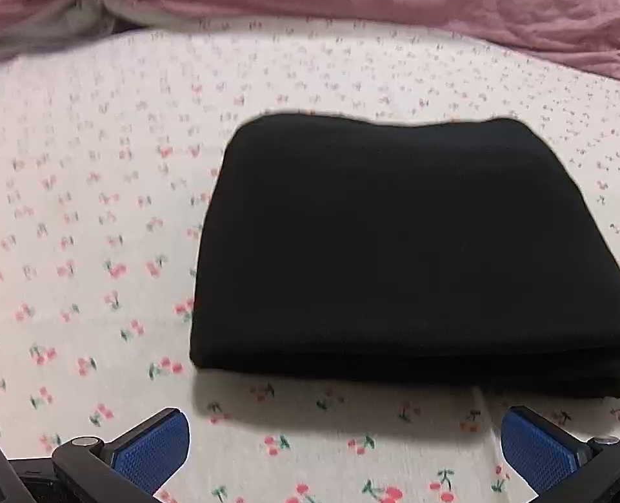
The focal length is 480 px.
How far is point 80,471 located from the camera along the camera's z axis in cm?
7.7

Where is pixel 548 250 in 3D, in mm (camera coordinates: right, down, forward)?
(132, -2, 245)

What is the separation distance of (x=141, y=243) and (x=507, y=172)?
0.810 feet

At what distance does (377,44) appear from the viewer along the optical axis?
0.667 m

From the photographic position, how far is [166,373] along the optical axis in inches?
9.15

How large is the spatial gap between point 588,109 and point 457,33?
24.9cm

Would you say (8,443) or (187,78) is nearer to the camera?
(8,443)

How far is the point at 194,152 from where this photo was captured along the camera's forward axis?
1.337 feet

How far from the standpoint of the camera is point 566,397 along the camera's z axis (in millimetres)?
224

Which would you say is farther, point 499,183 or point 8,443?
point 499,183

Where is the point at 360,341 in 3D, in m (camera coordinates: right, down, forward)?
(0.021, 0.037, 0.197)

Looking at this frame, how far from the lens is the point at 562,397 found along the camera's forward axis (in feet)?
0.737

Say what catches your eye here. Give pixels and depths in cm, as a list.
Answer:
- black pants [404, 249]: 23.5 cm
- cherry-print bed sheet [24, 249]: 30.2 cm

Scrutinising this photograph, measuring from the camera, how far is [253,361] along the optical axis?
0.686 feet

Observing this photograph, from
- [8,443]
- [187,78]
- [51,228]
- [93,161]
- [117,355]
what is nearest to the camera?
[8,443]

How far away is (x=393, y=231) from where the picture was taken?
0.243m

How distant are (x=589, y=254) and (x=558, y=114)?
365mm

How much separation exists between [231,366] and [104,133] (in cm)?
33.1
